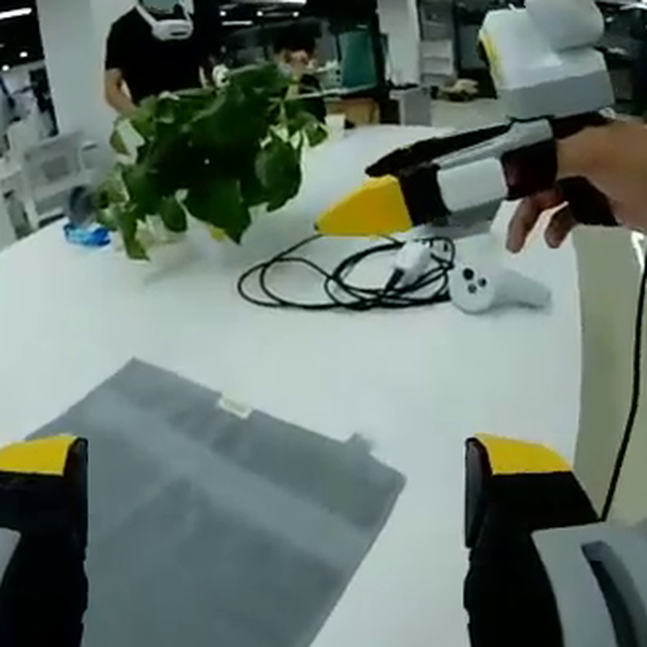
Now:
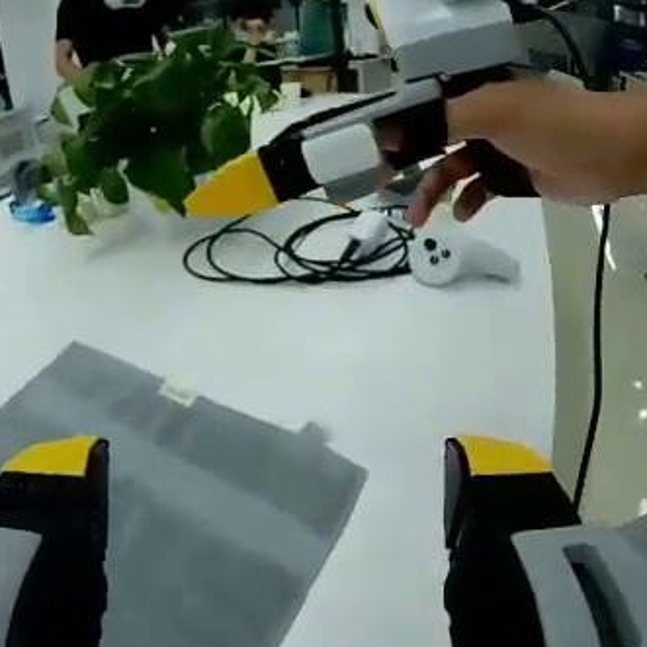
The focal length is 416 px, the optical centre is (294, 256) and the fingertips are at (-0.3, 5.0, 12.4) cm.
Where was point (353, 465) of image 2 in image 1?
[393, 472]
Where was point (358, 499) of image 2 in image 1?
[396, 502]
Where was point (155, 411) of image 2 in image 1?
[212, 422]
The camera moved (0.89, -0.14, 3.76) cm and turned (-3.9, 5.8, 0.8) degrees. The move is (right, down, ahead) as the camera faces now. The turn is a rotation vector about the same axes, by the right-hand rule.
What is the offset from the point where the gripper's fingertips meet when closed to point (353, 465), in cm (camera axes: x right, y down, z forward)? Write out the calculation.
Match in image 1: (393, 472)
Lens distortion: too large to triangulate
Depth ≈ 28.0 cm
Right of the camera ≈ 4.4 cm
Down from the camera ≈ 15.7 cm
Offset = (right, down, depth) − fingertips = (4.4, 15.7, 28.0) − (-0.3, 5.0, 12.4) = (4.7, 10.7, 15.6) cm
Between the fingers? no
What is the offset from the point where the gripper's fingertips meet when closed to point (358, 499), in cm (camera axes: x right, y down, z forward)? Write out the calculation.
Match in image 1: (396, 502)
Lens distortion: too large to triangulate
Depth ≈ 25.4 cm
Right of the camera ≈ 4.5 cm
Down from the camera ≈ 17.1 cm
Offset = (right, down, depth) − fingertips = (4.5, 17.1, 25.4) − (-0.3, 5.0, 12.4) = (4.8, 12.1, 13.0) cm
Between the fingers? no
